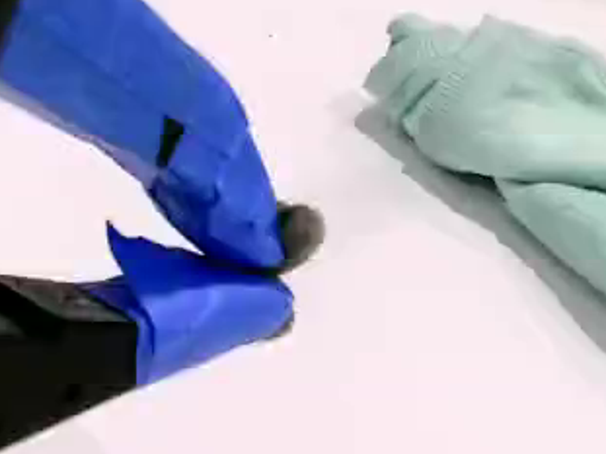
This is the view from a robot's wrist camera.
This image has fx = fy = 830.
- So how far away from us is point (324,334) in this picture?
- 18.9 cm
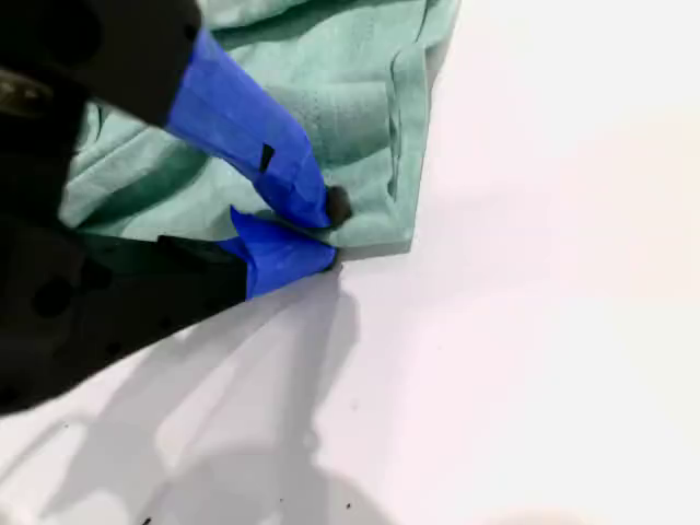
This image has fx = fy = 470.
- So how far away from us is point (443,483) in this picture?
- 11.0 cm
